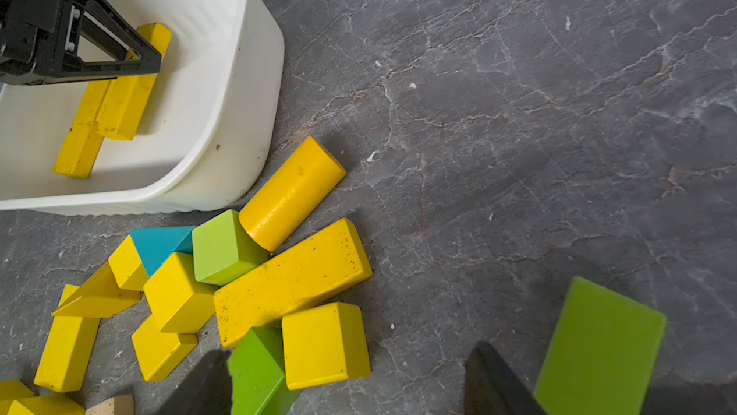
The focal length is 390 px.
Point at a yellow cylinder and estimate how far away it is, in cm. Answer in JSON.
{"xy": [311, 171], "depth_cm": 21.5}
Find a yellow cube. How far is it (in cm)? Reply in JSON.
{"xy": [322, 334], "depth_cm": 17.6}
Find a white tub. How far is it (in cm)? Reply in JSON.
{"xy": [190, 164], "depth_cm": 21.2}
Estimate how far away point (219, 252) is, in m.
0.218
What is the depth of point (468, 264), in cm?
18.9
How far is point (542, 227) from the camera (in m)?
0.181
